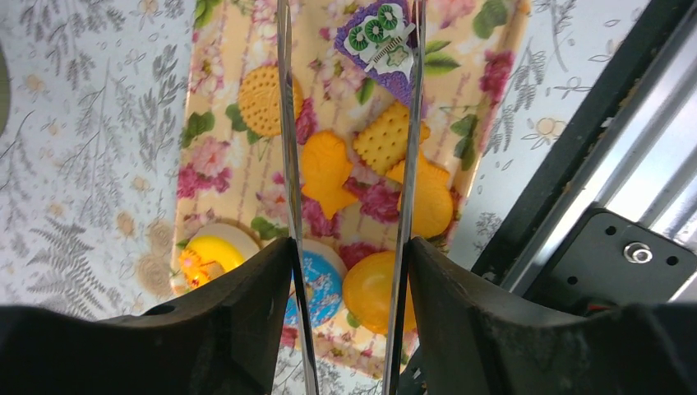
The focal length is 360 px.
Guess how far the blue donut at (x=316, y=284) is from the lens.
250mm
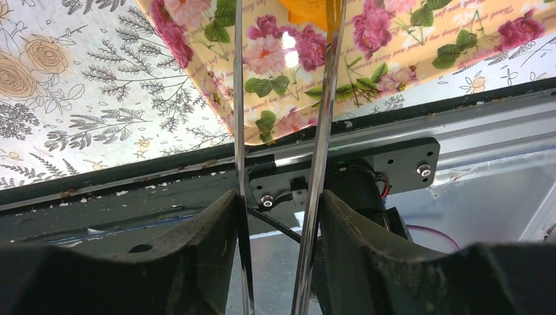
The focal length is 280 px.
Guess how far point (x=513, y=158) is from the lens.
314mm
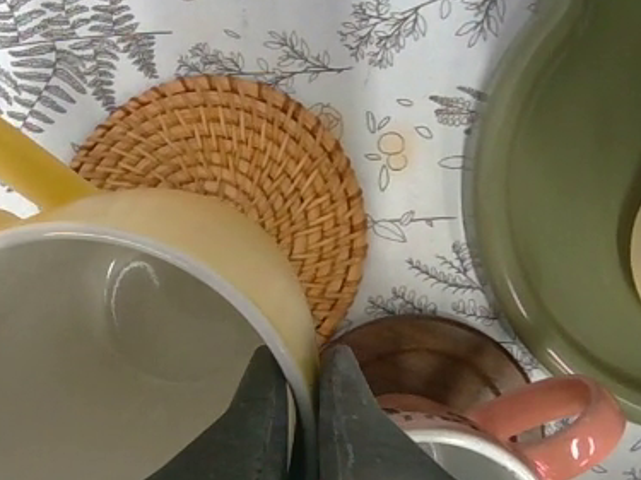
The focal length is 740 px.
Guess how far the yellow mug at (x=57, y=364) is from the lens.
167mm
